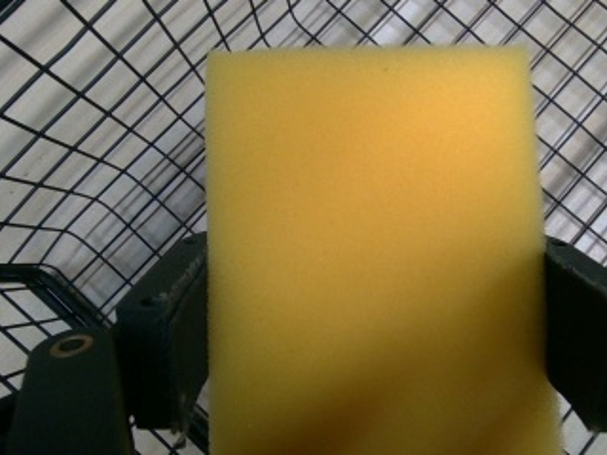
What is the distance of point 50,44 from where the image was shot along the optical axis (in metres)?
0.152

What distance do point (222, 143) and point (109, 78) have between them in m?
0.092

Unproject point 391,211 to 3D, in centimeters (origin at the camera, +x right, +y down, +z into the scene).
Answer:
(1.7, -0.3, 7.9)

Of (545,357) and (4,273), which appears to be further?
(4,273)

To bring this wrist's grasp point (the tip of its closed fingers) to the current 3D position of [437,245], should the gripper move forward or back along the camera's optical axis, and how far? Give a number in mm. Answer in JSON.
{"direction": "back", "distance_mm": 34}

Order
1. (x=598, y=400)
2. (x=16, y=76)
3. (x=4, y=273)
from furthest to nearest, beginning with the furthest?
(x=16, y=76) → (x=4, y=273) → (x=598, y=400)

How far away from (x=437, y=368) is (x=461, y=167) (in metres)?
0.039

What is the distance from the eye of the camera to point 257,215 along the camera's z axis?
3.15 inches

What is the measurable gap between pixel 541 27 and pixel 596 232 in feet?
0.249

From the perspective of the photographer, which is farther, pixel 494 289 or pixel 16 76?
pixel 16 76

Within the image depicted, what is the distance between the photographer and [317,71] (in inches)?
3.15

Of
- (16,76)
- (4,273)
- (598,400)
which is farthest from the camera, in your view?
(16,76)

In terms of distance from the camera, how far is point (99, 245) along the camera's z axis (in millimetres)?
143

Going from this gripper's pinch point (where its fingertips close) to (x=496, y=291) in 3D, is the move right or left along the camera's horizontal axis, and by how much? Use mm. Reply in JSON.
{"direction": "right", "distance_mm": 20}

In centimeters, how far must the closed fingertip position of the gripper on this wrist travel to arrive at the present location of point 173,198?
7.1

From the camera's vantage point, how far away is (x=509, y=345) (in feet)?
0.256

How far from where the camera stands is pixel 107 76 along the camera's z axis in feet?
0.484

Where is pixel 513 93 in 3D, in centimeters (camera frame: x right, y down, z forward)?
(4.2, -2.7, 7.9)

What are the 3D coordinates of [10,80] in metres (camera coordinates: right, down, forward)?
(-0.103, -0.052, 0.152)

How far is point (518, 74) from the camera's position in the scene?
0.260ft

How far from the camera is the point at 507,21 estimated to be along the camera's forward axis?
0.143 meters

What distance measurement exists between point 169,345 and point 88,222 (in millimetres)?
94

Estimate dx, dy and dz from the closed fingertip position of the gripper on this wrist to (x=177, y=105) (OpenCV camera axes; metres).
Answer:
(-0.061, -0.050, 0.033)

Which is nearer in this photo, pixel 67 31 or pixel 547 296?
pixel 547 296

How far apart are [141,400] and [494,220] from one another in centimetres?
7.1

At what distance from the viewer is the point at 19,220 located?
0.475 feet
